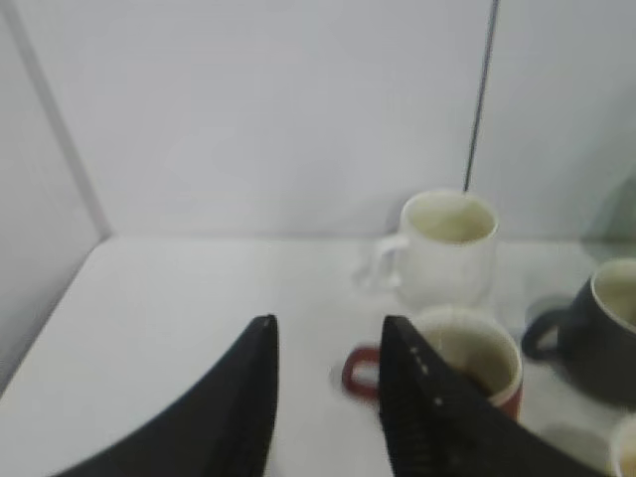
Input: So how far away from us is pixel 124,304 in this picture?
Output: ~18.5 inches.
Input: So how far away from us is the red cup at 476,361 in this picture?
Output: ~13.8 inches.
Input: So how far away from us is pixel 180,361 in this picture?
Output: ~16.3 inches.
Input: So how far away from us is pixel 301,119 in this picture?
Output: ~17.5 inches.
